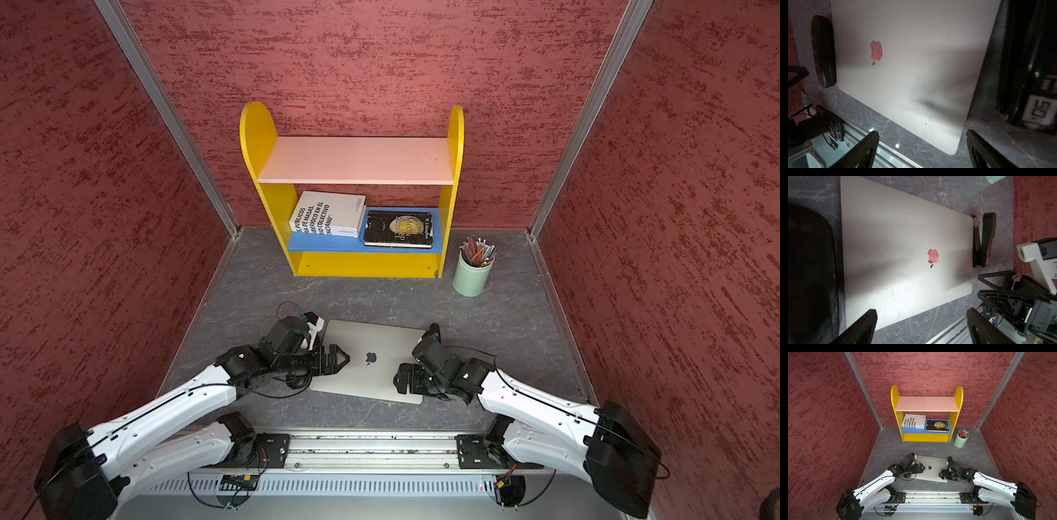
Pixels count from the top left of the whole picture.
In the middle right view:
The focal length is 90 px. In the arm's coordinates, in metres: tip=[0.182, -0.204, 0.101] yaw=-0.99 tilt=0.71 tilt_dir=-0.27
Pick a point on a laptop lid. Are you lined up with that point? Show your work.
Laptop lid: pixel (904, 249)
Where the gripper would land if lowered straight down: (896, 289)
Offset right in the image ≈ 0.016 m
Offset up in the image ≈ 0.066 m
Image right, in the arm's axes = (cos(yaw), sin(yaw)) = (cos(-0.99), sin(-0.99)) = (0.549, -0.836)
Image up, in the arm's axes = (-sin(yaw), cos(yaw)) = (0.836, 0.549)
Move = offset right × image right + offset up × image up = 0.016 × (0.549, -0.836) + 0.066 × (0.836, 0.549) = (0.064, 0.023) m
Target = tip + move = (0.182, -0.204) + (0.064, 0.023) = (0.246, -0.181) m
Distance to move = √(0.064² + 0.023²) = 0.068 m
Lined up (within 0.02 m)? 0.068 ≥ 0.02, so no
